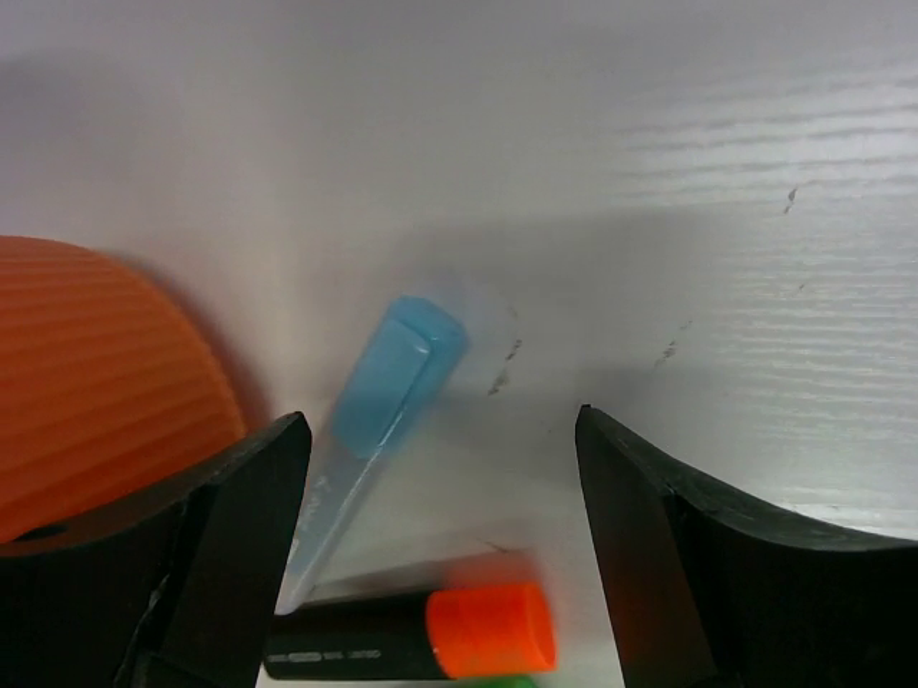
Is the round orange plastic cup at (116, 397) positioned less than 200 mm from the arm's fingertips? (Y/N) Y.
